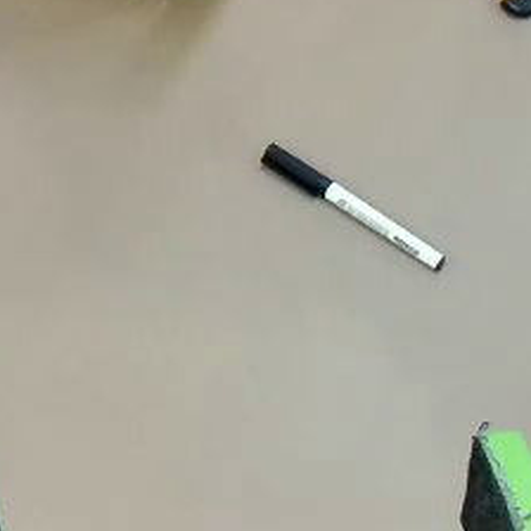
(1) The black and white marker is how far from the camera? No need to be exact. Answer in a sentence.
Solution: In this image, the depth of the black and white marker is roughly 55cm.
